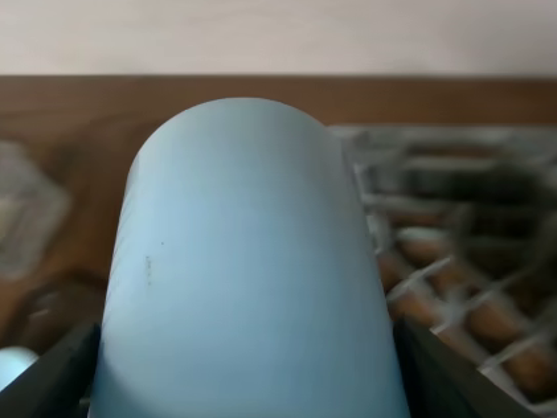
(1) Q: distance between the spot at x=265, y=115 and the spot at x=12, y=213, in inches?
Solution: I'd say 17.0 in.
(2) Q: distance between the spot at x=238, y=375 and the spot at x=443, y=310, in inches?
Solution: I'd say 11.4 in.
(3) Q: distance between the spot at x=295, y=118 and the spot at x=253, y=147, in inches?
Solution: I'd say 0.7 in.
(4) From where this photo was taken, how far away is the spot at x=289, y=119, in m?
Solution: The camera is 0.107 m from the spot at x=289, y=119.
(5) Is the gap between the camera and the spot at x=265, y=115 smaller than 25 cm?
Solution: yes
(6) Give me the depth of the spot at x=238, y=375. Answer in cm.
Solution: Close to 6.8 cm.
